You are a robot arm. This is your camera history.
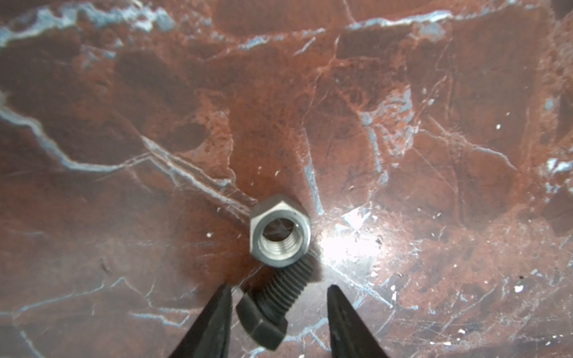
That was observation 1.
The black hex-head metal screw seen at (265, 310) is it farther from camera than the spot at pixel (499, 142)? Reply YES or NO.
NO.
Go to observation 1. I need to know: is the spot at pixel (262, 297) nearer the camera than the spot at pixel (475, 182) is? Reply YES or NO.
YES.
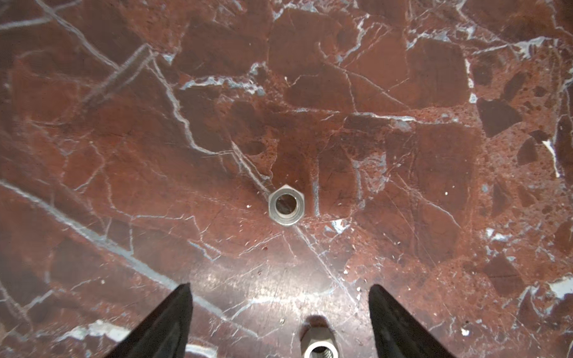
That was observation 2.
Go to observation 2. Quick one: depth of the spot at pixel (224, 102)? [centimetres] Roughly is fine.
That's 14 centimetres.
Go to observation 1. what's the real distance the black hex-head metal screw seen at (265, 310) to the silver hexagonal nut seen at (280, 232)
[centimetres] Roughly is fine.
Roughly 3 centimetres in a straight line.
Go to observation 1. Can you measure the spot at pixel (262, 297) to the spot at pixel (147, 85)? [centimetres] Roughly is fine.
approx 9 centimetres
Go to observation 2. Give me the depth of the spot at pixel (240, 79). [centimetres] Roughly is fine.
It's about 14 centimetres away.
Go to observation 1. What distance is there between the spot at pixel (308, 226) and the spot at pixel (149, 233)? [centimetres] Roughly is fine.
Estimated: 6 centimetres.
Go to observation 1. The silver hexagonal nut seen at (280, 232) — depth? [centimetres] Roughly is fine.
Close to 9 centimetres.
